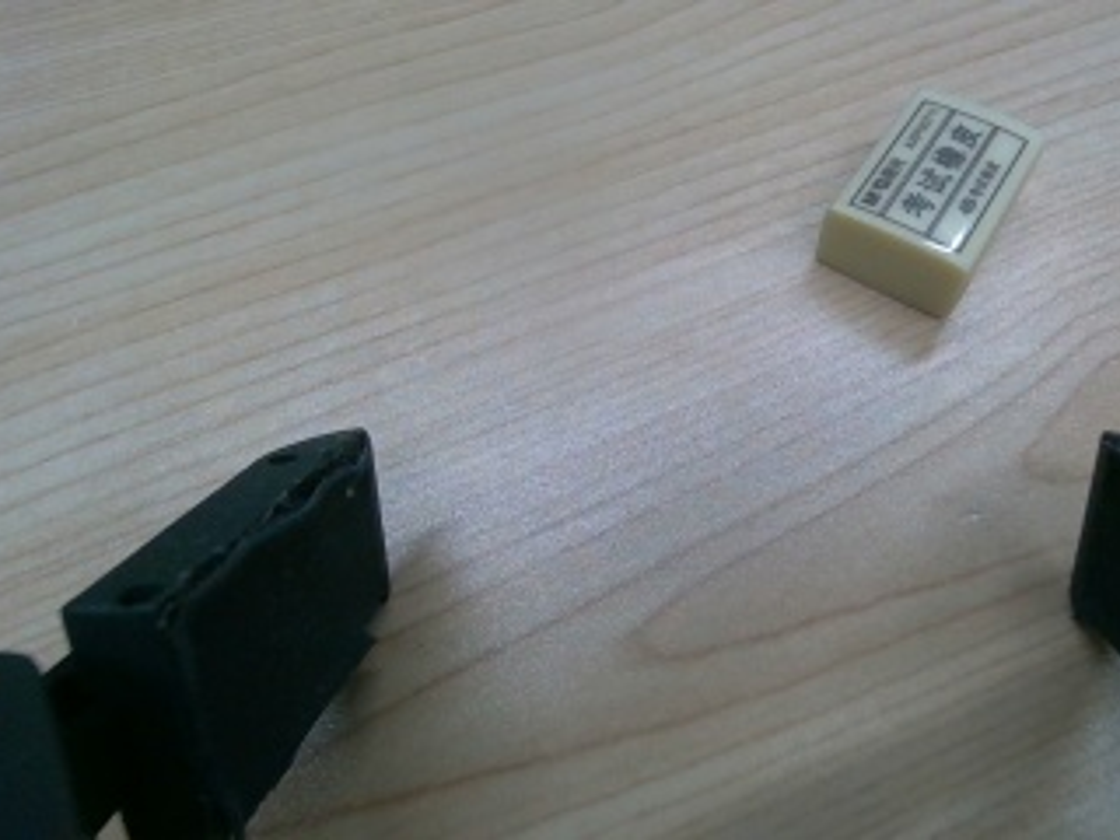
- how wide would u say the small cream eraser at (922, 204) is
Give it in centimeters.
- 2.1cm
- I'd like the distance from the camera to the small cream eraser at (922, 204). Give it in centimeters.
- 11.2cm
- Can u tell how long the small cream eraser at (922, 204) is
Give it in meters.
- 0.034m
